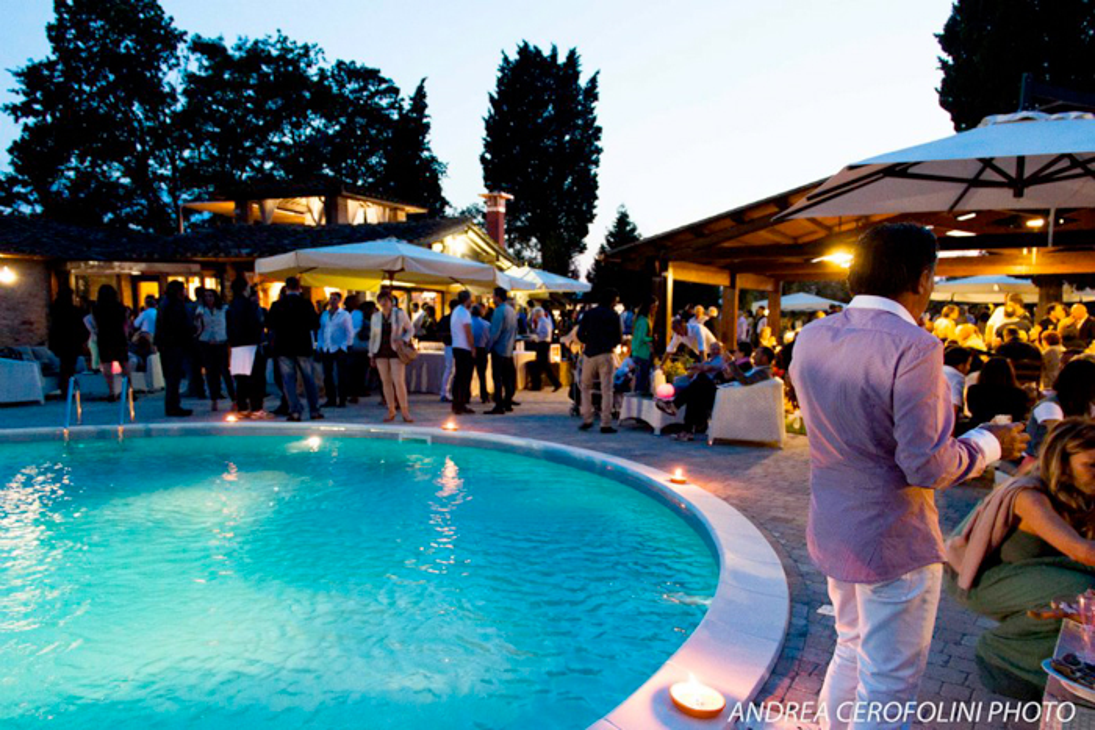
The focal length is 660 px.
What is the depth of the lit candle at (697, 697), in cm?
228.5
